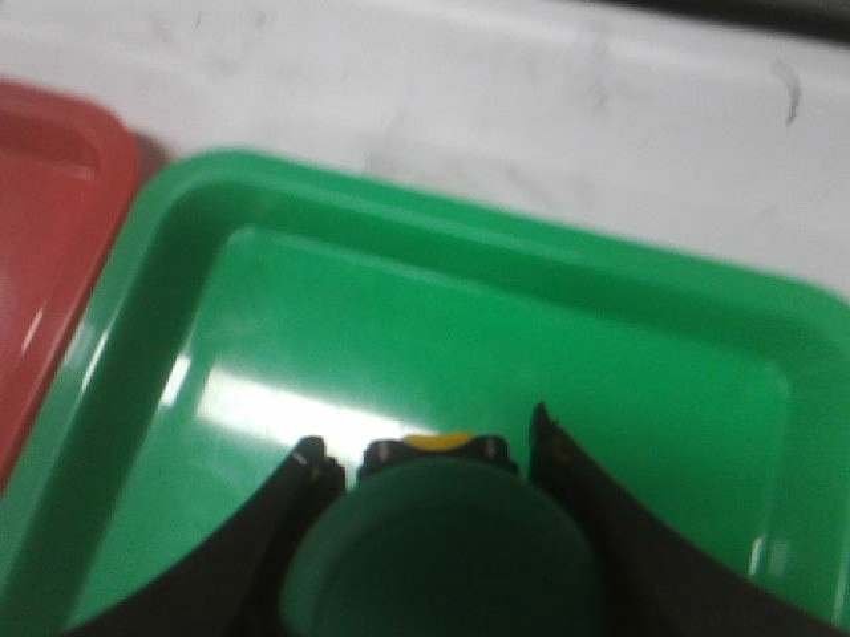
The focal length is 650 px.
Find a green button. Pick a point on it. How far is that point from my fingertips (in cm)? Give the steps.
Where the fingertips would meet: at (437, 482), depth ≈ 11.7 cm
Green button: at (445, 550), depth ≈ 7.3 cm
Forward = object depth − fingertip depth = 7.3 − 11.7 = -4.4 cm
Right of the fingertips ≈ 0.0 cm
Down from the fingertips ≈ -0.5 cm
Distance = √(forward² + right² + down²) = √((-4.4)² + 0.0² + (-0.5)²) = 4.4 cm
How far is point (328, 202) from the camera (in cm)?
22.8
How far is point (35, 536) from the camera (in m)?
0.209
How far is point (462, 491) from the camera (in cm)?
7.6
